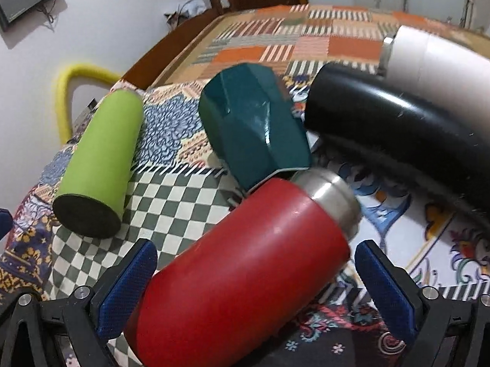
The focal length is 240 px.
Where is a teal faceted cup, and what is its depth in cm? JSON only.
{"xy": [254, 130], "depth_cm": 13.2}
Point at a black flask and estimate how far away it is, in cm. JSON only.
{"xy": [427, 153], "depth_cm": 11.1}
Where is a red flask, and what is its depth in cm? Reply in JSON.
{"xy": [247, 268], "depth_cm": 8.9}
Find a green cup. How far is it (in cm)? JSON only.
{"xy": [99, 157], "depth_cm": 17.1}
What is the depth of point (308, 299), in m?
0.10
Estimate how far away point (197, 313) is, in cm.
8.2
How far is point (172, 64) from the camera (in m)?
0.80
